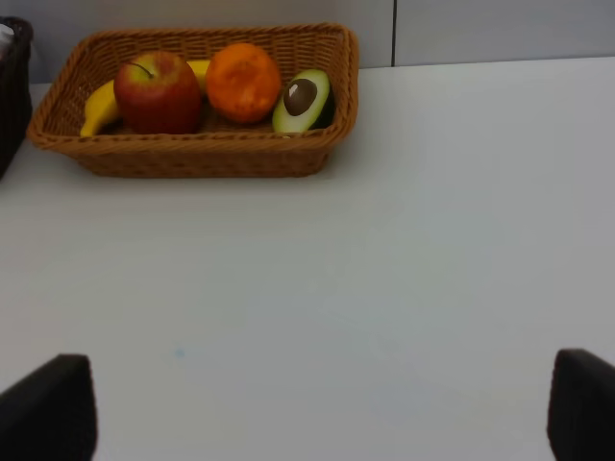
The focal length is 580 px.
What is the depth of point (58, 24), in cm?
63.3
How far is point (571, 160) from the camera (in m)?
0.54
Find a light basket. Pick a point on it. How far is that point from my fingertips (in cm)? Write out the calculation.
Where the fingertips would meet: pixel (328, 382), depth ≈ 12.0 cm
Light basket: pixel (193, 155), depth ≈ 51.2 cm
Ahead = object depth - fingertip depth = 51.2 - 12.0 = 39.2 cm
Right of the fingertips ≈ -10.4 cm
Down from the fingertips ≈ -10.1 cm
Straight-line distance = sqrt(ahead^2 + right^2 + down^2) = sqrt(39.2^2 + (-10.4)^2 + (-10.1)^2) = 41.8 cm
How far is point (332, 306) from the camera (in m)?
0.45
